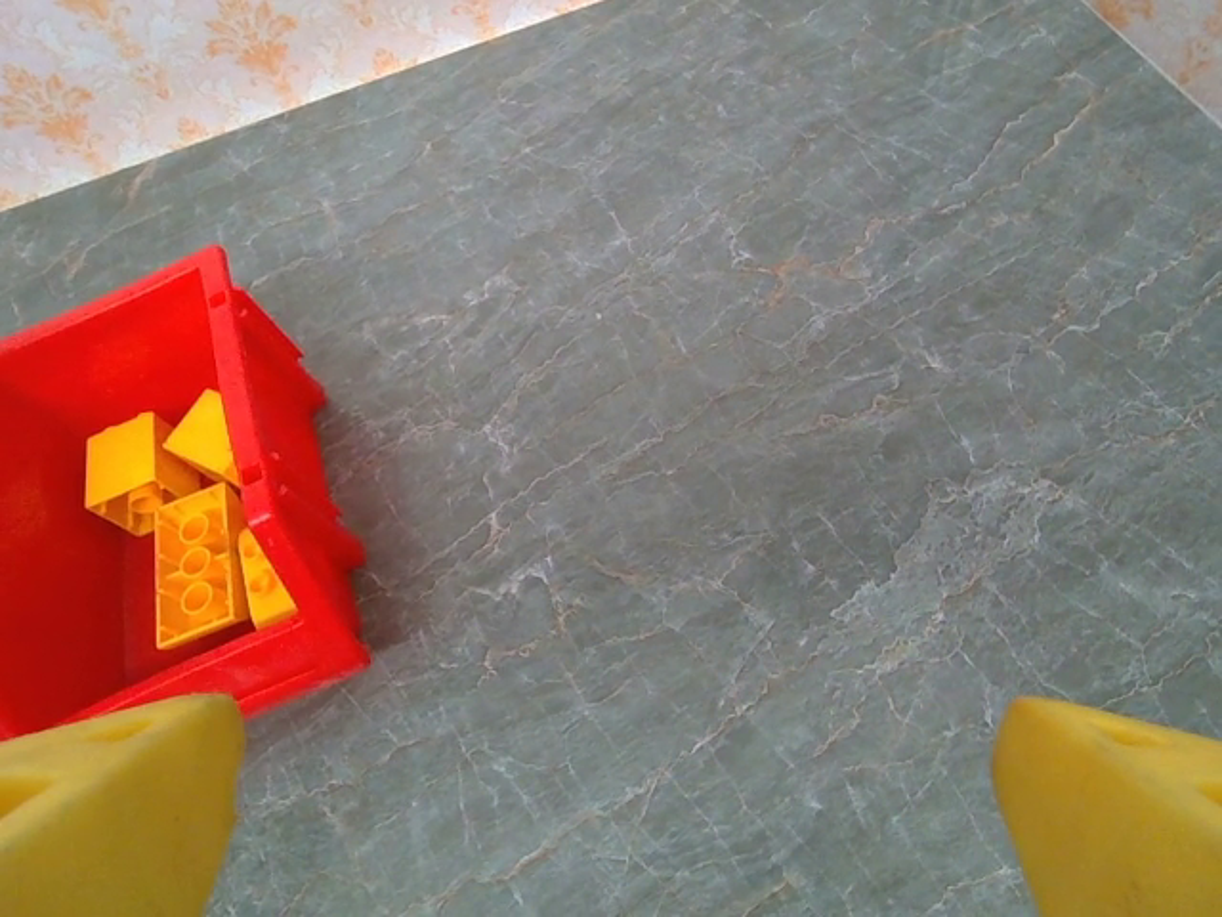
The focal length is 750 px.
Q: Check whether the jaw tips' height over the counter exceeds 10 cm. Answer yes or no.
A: yes
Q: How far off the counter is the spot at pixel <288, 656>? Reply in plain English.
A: It's 4.0 cm up.
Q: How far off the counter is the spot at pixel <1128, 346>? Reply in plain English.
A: Its height is 0.0 cm.
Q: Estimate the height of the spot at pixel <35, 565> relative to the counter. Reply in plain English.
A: It's 4.9 cm up.
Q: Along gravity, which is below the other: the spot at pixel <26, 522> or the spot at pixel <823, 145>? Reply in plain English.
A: The spot at pixel <823, 145> is lower.
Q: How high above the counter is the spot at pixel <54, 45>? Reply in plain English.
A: Its height is 6.5 cm.
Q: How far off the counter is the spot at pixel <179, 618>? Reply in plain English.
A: Its height is 2.3 cm.
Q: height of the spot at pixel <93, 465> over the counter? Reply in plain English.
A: Its height is 3.4 cm.
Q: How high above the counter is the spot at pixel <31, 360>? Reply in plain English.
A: Its height is 7.2 cm.
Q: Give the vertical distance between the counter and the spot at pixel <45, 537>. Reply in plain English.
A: It's 4.5 cm up.
